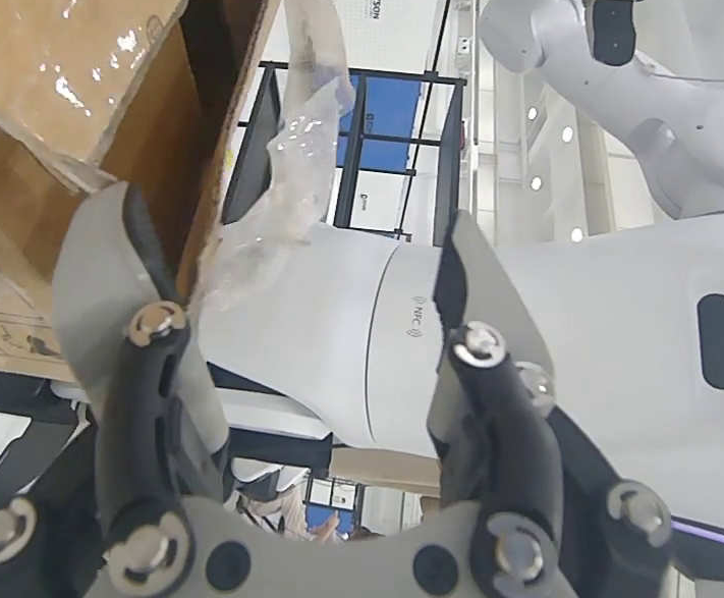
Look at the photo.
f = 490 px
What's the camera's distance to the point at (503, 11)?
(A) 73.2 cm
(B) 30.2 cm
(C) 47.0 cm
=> (C)
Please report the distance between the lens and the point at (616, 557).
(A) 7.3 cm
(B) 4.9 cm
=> (A)
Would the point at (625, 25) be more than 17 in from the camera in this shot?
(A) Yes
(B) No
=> (B)
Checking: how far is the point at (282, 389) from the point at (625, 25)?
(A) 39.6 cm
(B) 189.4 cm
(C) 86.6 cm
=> (A)
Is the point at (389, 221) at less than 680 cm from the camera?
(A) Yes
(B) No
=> (A)
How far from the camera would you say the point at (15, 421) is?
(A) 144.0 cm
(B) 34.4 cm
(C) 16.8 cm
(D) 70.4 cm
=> (D)
